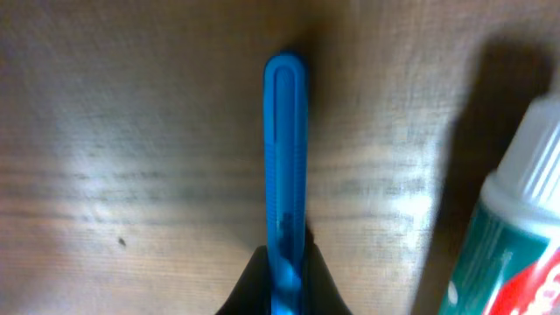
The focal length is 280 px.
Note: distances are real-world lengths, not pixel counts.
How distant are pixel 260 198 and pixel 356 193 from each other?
30 mm

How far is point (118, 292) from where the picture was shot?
5.11 inches

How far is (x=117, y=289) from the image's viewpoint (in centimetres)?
12.9

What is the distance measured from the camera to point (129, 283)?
0.125m

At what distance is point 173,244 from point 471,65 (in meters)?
0.109

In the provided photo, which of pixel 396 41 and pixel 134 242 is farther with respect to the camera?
pixel 134 242

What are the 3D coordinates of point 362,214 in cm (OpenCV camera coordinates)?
(2.6, 1.8, 8.8)

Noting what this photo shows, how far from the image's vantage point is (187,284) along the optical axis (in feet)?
0.390

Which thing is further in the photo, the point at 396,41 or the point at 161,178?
the point at 161,178

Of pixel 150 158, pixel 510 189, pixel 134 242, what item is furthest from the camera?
pixel 134 242

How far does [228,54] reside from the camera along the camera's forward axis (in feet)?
0.234

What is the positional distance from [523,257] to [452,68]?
0.045 meters

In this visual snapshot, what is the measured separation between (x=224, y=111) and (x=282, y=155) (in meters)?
0.023

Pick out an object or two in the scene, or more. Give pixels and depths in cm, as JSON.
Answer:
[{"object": "blue handle", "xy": [288, 157], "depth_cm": 6.7}]

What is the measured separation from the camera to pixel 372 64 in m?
0.067

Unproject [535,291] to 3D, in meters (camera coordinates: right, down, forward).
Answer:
(0.059, 0.031, 0.064)

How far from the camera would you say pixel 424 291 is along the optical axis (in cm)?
10.0

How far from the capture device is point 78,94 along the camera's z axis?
0.084 metres
